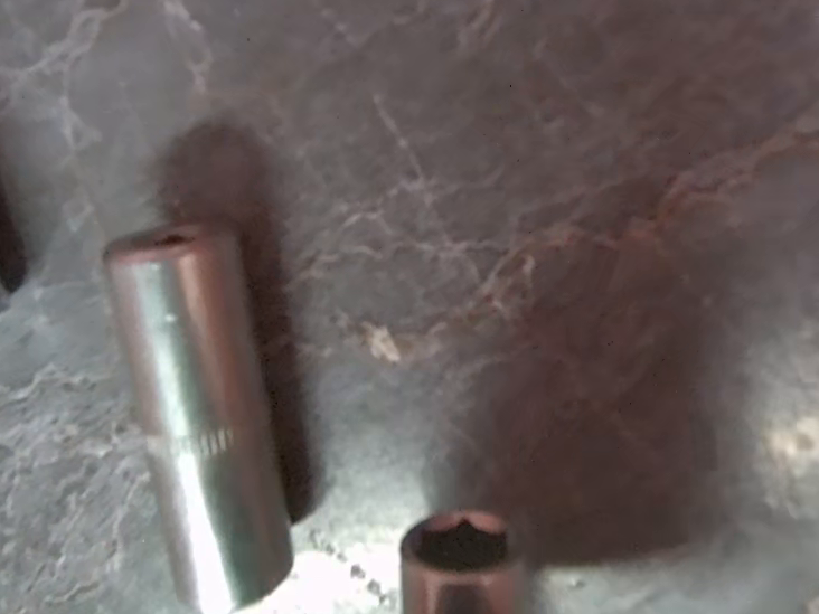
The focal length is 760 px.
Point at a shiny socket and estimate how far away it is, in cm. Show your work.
Location: (179, 299)
Endpoints: (165, 230), (241, 606)
Apparent size = √((241 − 165)² + (606 − 230)²) = 384 px
True size ≈ 4.9 cm
Depth = focal length × true size ÷ apparent size = 760 × 4.9 ÷ 384 = 9.7 cm
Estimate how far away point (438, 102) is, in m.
0.096
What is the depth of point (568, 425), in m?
0.105
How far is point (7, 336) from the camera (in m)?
0.116
